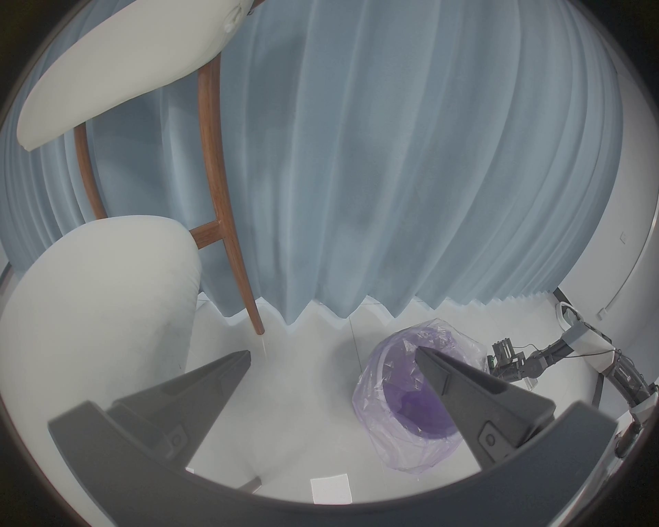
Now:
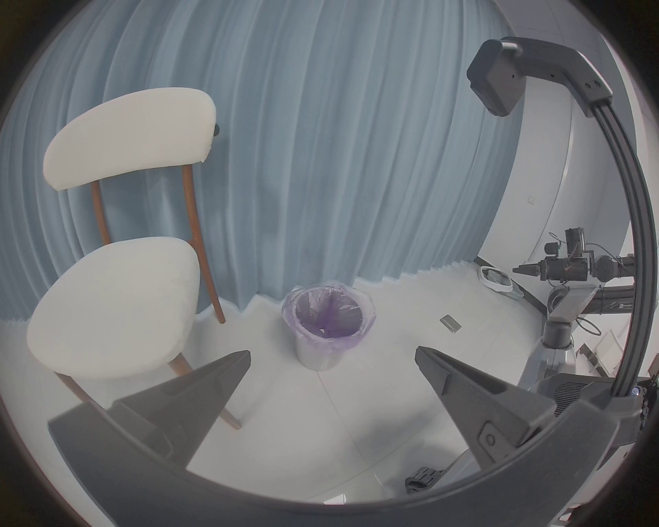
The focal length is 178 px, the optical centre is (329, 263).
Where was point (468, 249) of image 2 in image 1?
[553, 279]
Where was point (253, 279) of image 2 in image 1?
[311, 283]
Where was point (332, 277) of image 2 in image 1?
[415, 292]
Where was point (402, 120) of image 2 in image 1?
[547, 99]
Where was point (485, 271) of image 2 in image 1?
[564, 308]
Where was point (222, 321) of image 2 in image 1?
[260, 332]
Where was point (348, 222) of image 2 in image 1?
[460, 225]
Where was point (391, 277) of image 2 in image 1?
[479, 301]
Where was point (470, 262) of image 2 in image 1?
[550, 295]
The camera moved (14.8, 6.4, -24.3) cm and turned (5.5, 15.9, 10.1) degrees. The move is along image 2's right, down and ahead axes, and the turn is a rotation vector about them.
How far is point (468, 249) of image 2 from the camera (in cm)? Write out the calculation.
Same point in image 1: (553, 279)
Lens distortion: too large to triangulate
Depth by eye ~ 147.4 cm
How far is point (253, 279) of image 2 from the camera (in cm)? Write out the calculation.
Same point in image 1: (311, 283)
Lens distortion: small
Without the rotation = (311, 283) rotated by (-5.5, -15.9, -10.1) degrees = (264, 310)
Disparity in y = 310 - 279 = 31 px
Pixels from centre = 310 - 263 = 47 px
Depth = (focal length * move down - pixels from centre * move ahead) / disparity = (178 * 6.4 - 47 * (-24.3)) / 31 = (1139.2 - (-1142.1)) / 31 = 2281.3 / 31 = 73.6 cm
